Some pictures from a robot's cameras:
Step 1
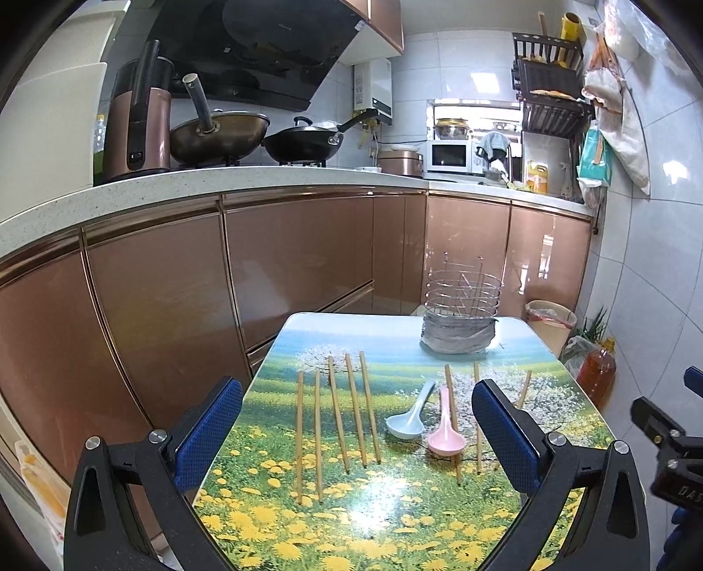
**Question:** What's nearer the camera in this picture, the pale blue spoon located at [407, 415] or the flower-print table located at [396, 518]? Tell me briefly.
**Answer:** The flower-print table is closest.

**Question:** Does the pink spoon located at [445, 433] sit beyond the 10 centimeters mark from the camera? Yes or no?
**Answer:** Yes

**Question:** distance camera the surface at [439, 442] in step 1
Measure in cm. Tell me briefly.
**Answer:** Somewhere near 28.9 centimeters.

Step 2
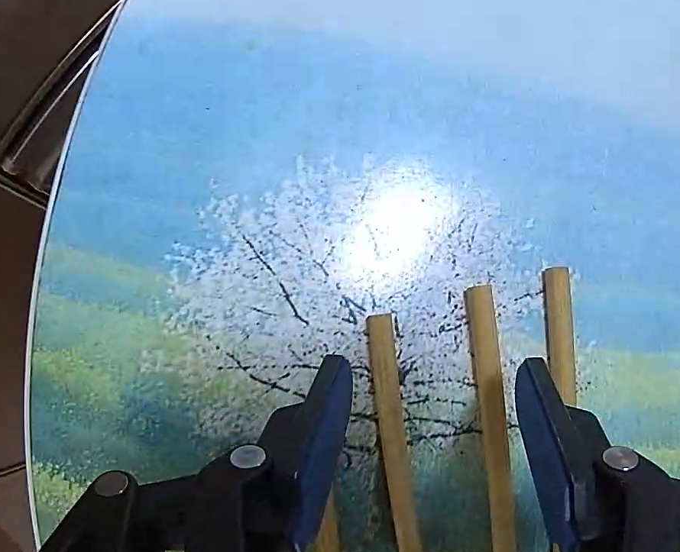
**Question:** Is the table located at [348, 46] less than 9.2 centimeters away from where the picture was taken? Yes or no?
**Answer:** No

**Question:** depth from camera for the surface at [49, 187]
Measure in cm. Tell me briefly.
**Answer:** Somewhere near 22.7 centimeters.

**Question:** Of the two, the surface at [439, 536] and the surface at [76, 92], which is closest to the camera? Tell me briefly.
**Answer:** That's the surface at [439, 536].

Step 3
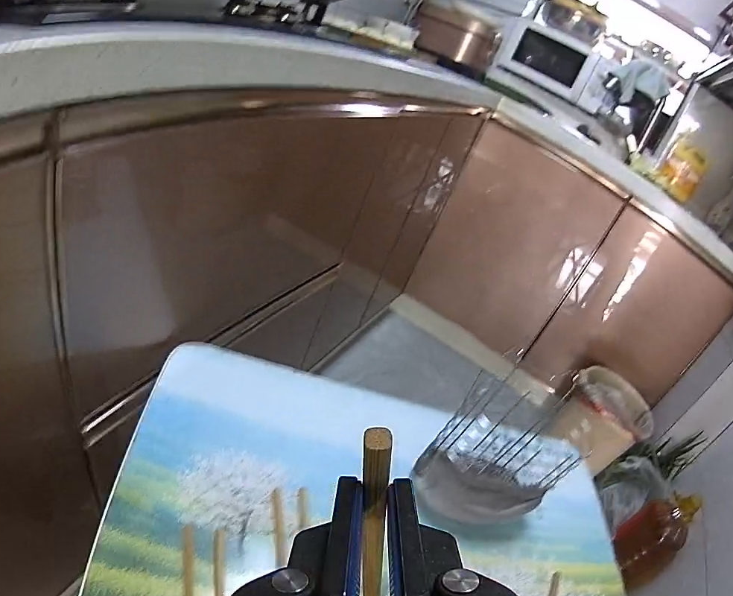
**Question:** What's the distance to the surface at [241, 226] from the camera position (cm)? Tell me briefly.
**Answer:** Close to 51.7 centimeters.

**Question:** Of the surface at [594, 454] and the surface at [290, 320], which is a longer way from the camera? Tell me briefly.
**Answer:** That's the surface at [594, 454].

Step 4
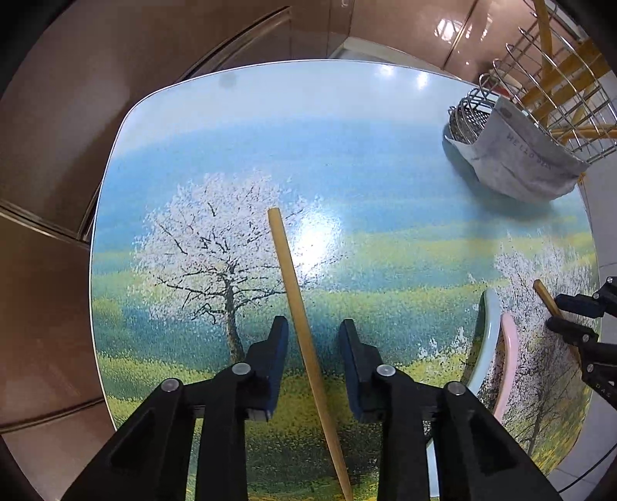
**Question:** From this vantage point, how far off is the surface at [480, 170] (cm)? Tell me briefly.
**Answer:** Estimated at 13.6 centimeters.

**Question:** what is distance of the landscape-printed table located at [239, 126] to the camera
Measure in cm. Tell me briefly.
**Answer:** I'd say 13.6 centimeters.

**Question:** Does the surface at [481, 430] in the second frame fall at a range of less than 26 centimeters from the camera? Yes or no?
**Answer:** Yes

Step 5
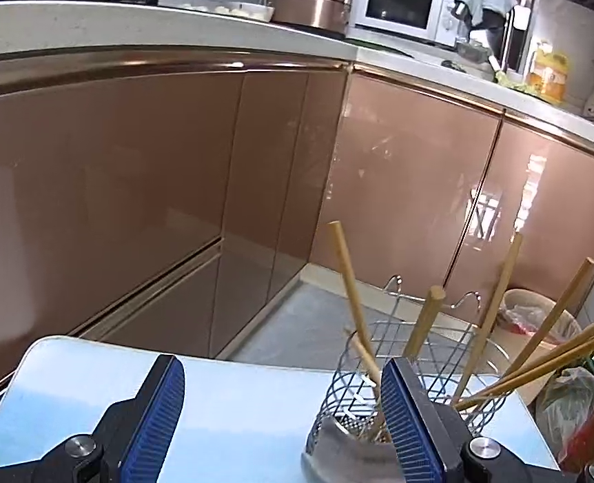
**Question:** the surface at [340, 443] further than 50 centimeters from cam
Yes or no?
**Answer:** No

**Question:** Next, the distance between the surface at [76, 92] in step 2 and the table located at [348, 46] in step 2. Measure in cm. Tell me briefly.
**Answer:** It's about 14.9 centimeters.

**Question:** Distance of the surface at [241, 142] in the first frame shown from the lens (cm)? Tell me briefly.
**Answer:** I'd estimate 59.6 centimeters.

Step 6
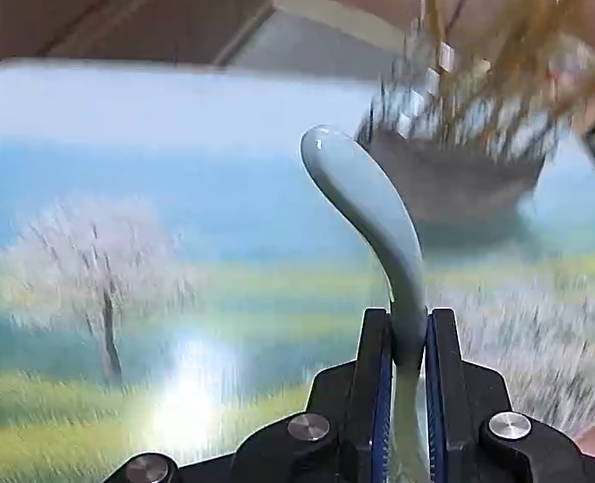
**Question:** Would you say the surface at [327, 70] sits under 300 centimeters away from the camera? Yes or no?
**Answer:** Yes

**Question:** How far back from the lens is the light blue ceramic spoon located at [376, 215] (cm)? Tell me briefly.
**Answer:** Its depth is about 8.9 centimeters.

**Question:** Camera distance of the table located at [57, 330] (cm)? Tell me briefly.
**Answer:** Estimated at 27.1 centimeters.

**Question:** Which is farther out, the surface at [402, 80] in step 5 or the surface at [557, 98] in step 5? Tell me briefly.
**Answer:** The surface at [557, 98] in step 5 sits farther back.

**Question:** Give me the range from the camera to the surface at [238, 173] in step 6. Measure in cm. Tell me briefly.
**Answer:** It's about 36.7 centimeters away.

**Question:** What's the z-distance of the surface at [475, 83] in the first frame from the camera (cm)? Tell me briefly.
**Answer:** The surface at [475, 83] in the first frame sits about 133.3 centimeters away.

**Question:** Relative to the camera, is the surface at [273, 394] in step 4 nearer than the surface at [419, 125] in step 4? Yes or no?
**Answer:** Yes

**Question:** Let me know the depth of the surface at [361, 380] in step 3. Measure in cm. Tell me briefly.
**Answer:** The camera is 124.9 centimeters from the surface at [361, 380] in step 3.

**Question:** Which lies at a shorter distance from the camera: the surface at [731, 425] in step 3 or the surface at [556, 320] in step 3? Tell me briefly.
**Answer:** That's the surface at [731, 425] in step 3.

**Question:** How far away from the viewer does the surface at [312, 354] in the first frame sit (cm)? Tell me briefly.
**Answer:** Estimated at 49.6 centimeters.

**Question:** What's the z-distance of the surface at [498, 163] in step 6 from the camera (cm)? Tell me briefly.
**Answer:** The surface at [498, 163] in step 6 sits about 32.9 centimeters away.

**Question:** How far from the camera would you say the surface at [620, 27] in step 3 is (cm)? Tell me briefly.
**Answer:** 142.1 centimeters.

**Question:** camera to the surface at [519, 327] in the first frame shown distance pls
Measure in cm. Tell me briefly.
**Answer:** The surface at [519, 327] in the first frame shown sits about 57.4 centimeters away.

